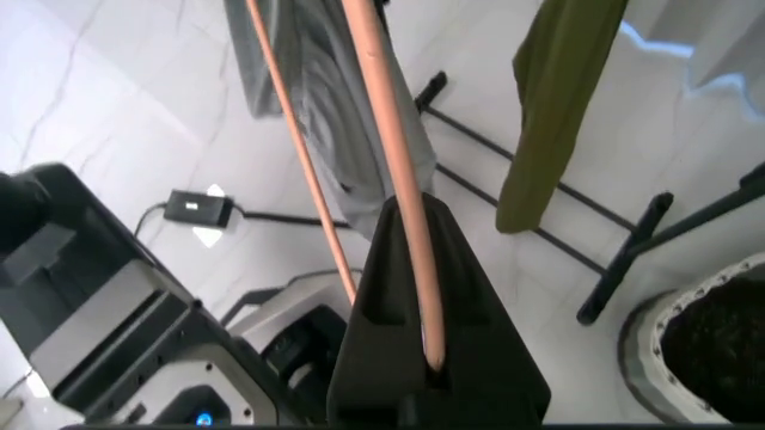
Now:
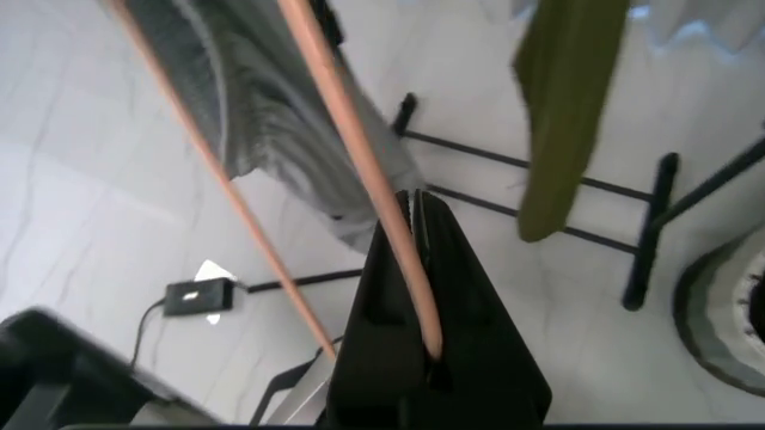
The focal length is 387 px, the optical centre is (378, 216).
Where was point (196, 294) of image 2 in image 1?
[197, 206]
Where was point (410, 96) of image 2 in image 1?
[441, 74]
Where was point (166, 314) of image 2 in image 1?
[166, 217]
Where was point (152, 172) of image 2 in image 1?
[183, 84]
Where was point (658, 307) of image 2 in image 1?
[607, 329]
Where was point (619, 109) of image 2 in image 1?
[634, 139]
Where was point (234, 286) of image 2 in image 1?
[233, 207]
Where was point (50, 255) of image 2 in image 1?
[74, 136]
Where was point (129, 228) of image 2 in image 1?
[150, 131]
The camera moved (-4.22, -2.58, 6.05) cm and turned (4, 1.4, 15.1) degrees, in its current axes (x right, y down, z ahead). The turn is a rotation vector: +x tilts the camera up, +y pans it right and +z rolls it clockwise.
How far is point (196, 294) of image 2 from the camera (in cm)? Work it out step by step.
Match in image 1: (197, 206)
Lens distortion: small
Corrected for the turn = (197, 206) rotated by (-4, -1.4, -15.1) degrees = (192, 282)
Disparity in y = 282 - 294 = -12 px
Pixels from centre = 282 - 216 = 66 px
Depth = (focal length × move down - pixels from centre × move ahead) / disparity = (387 × (-2.58) - 66 × 6.05) / (-12) = (-998.46 - 399.3) / (-12) = -1397.76 / (-12) = 116.5 cm
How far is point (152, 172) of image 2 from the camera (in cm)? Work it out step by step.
Match in image 1: (183, 84)
Lens distortion: small
Corrected for the turn = (183, 84) rotated by (-4, -1.4, -15.1) degrees = (150, 168)
Disparity in y = 168 - 172 = -4 px, too small to triangulate
Estimated depth ≈ 141.1 cm
